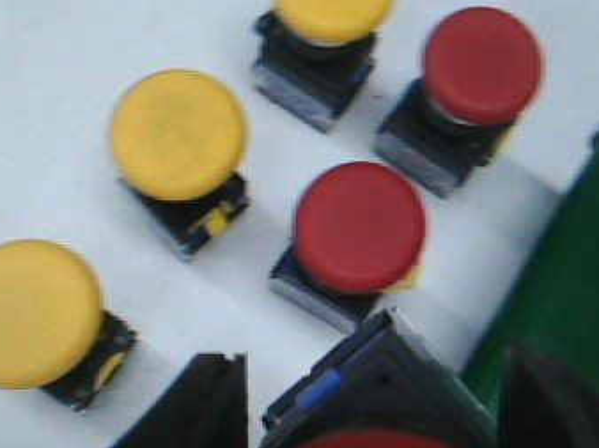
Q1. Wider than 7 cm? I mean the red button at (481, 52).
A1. no

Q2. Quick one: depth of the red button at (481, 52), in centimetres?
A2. around 26.0 cm

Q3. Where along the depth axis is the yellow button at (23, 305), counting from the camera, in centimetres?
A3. around 22.1 cm

